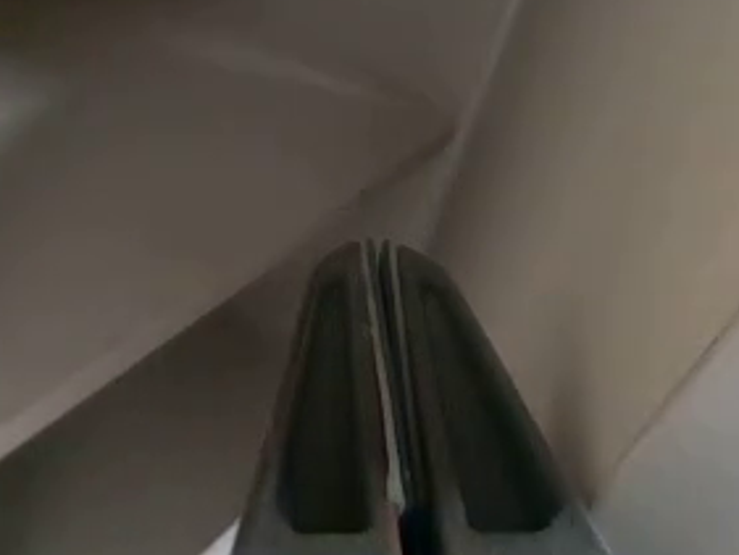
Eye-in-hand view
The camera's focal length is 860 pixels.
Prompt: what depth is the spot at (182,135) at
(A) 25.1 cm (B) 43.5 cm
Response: B

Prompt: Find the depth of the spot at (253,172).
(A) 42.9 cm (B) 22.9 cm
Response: A

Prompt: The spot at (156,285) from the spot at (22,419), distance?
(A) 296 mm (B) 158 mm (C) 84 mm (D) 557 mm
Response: C

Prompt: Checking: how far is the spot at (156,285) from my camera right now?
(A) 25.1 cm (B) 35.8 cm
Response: B

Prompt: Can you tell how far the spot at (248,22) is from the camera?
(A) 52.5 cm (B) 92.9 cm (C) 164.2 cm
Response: A

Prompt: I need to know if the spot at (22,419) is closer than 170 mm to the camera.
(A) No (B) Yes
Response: A

